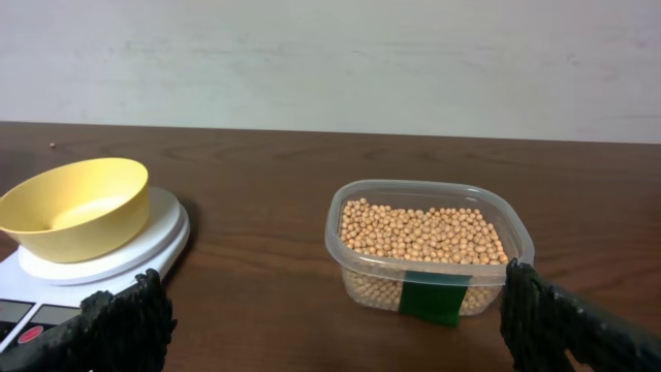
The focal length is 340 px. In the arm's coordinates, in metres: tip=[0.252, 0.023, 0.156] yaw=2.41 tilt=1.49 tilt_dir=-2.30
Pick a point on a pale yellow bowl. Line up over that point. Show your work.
Pale yellow bowl: pixel (74, 212)
Where the gripper would land: below the picture
Offset right in the picture ≈ -0.259 m
Offset up in the picture ≈ 0.214 m
Picture right, in the arm's axes = (cos(yaw), sin(yaw)) = (cos(2.41), sin(2.41)) = (-0.744, 0.668)
Picture up, in the arm's axes = (-sin(yaw), cos(yaw)) = (-0.668, -0.744)
Move = offset right × picture right + offset up × picture up = -0.259 × (-0.744, 0.668) + 0.214 × (-0.668, -0.744) = (0.050, -0.332) m
New position = tip + move = (0.252, 0.023) + (0.050, -0.332) = (0.302, -0.309) m
Length of the move = √(0.050² + (-0.332)²) = 0.336 m
Lined up already (within 0.02 m)? 0.336 ≥ 0.02, so no
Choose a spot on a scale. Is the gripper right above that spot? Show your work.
Scale: pixel (44, 285)
Where the gripper would land: below the picture
Offset right in the picture ≈ -0.245 m
Offset up in the picture ≈ 0.140 m
Picture right, in the arm's axes = (cos(yaw), sin(yaw)) = (cos(2.41), sin(2.41)) = (-0.744, 0.668)
Picture up, in the arm's axes = (-sin(yaw), cos(yaw)) = (-0.668, -0.744)
Move = offset right × picture right + offset up × picture up = -0.245 × (-0.744, 0.668) + 0.140 × (-0.668, -0.744) = (0.089, -0.268) m
New position = tip + move = (0.252, 0.023) + (0.089, -0.268) = (0.341, -0.245) m
Length of the move = √(0.089² + (-0.268)²) = 0.282 m
Lined up (within 0.02 m)? 0.282 ≥ 0.02, so no
